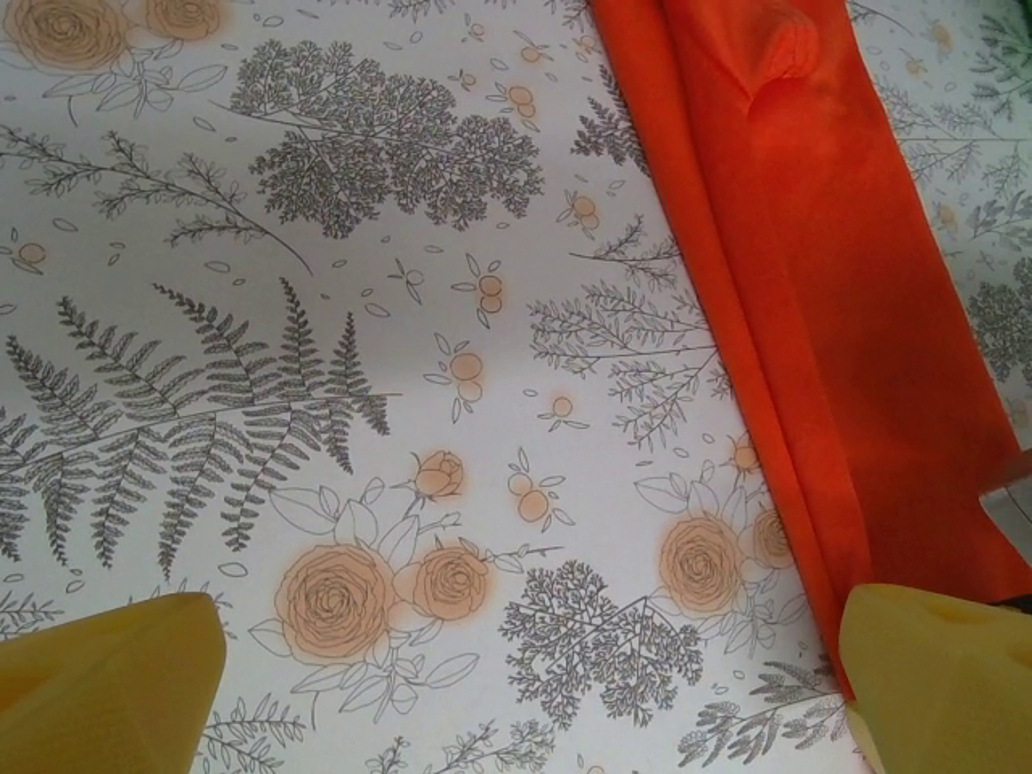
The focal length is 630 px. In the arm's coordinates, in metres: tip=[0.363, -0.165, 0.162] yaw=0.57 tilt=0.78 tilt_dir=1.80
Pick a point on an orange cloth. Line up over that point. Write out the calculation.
Orange cloth: at (876, 420)
Where the gripper would land: (406, 588)
Offset right in the image ≈ 0.218 m
Offset up in the image ≈ 0.072 m
Image right, in the arm's axes = (cos(yaw), sin(yaw)) = (cos(0.57), sin(0.57)) = (0.842, 0.540)
Image up, in the arm's axes = (-sin(yaw), cos(yaw)) = (-0.540, 0.842)
Move = offset right · image right + offset up · image up = 0.218 · (0.842, 0.540) + 0.072 · (-0.540, 0.842) = (0.145, 0.178) m
Target = tip + move = (0.363, -0.165) + (0.145, 0.178) = (0.508, 0.013) m
Distance to move = √(0.145² + 0.178²) = 0.230 m
Lined up before the move (within 0.02 m)? 0.230 ≥ 0.02, so no
